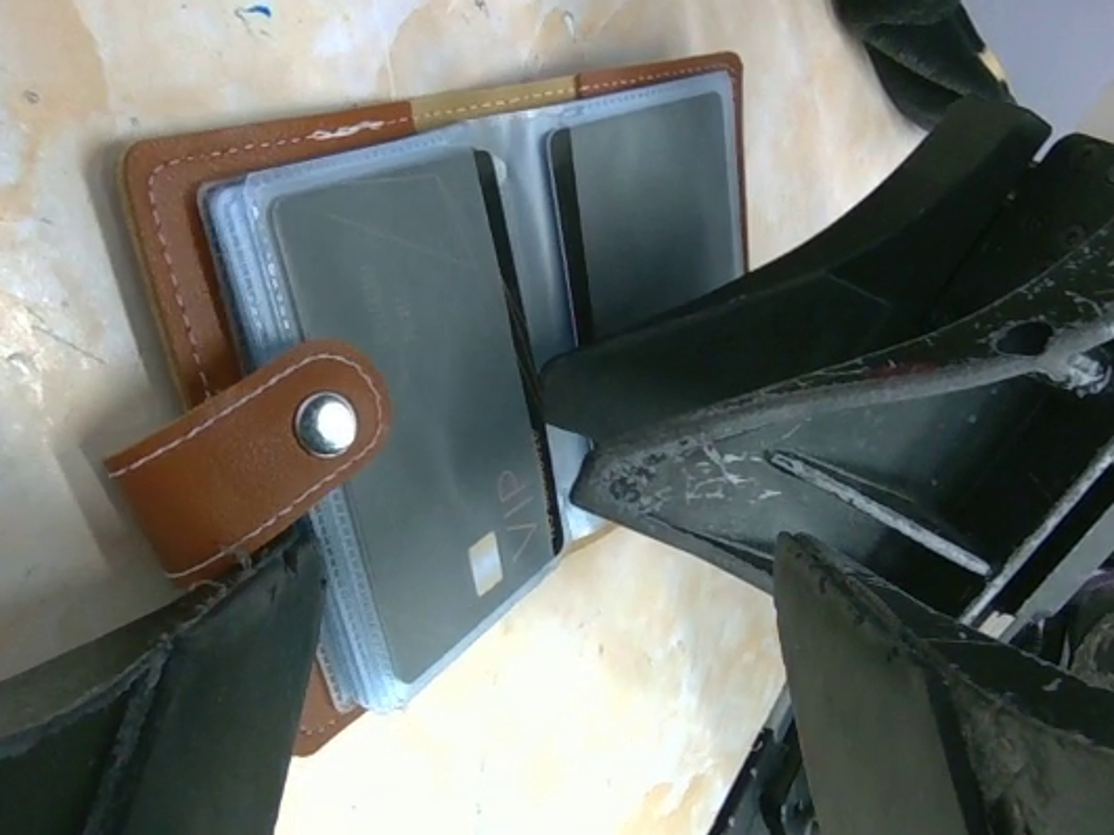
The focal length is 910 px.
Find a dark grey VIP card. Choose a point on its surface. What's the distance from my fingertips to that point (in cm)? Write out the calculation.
Where the fingertips would meet: at (542, 555), depth ~ 14.9 cm
Dark grey VIP card: at (388, 243), depth ~ 15.0 cm
Forward = object depth - fingertip depth = 15.0 - 14.9 = 0.1 cm
Right of the fingertips ~ -2.5 cm
Down from the fingertips ~ -5.1 cm
Total distance = sqrt(forward**2 + right**2 + down**2) = sqrt(0.1**2 + (-2.5)**2 + (-5.1)**2) = 5.7 cm
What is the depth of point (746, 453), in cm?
16.0
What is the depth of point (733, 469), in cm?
16.1
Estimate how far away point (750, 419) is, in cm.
15.6
